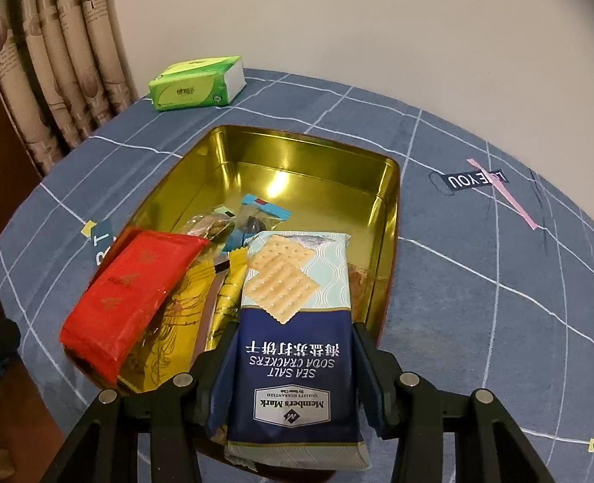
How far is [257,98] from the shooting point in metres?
0.370

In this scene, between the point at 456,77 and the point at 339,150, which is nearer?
the point at 339,150

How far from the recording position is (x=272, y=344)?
0.339ft

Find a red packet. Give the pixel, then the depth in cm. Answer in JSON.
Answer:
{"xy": [134, 287], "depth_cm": 13.1}

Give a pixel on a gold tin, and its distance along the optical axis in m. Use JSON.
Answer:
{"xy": [297, 149], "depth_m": 0.235}

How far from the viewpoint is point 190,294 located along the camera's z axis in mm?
142

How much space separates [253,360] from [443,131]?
40.9cm

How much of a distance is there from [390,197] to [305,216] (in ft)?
0.246

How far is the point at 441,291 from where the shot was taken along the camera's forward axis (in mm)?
192

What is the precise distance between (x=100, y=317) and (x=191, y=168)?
15.0 cm

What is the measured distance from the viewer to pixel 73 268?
19.1 cm

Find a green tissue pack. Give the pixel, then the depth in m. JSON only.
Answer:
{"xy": [196, 82], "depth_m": 0.322}

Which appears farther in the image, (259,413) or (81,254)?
(81,254)

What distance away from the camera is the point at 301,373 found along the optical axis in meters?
0.095

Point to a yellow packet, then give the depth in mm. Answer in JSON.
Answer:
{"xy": [194, 309], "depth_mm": 134}

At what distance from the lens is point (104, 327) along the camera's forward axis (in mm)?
110

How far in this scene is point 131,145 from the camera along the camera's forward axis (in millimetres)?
307

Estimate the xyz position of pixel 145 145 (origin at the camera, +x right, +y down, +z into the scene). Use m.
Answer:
(-0.204, -0.134, 0.302)

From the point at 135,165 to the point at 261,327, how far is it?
0.921 ft

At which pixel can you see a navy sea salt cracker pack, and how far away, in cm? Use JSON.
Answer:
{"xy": [293, 322], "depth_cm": 11.1}

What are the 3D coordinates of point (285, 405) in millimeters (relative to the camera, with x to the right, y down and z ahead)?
(-4, 61, 86)

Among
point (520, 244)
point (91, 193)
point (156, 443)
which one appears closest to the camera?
point (156, 443)
